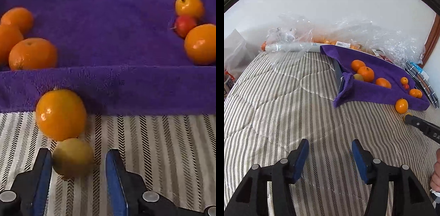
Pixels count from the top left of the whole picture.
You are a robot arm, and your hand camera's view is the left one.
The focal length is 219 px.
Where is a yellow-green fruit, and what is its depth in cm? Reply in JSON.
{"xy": [73, 158], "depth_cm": 11.9}
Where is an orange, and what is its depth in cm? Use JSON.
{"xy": [61, 114], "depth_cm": 13.3}
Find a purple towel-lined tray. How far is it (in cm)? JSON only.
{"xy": [109, 78], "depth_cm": 13.2}
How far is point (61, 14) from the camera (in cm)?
25.5
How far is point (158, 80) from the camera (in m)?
0.125
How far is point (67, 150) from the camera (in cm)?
12.1
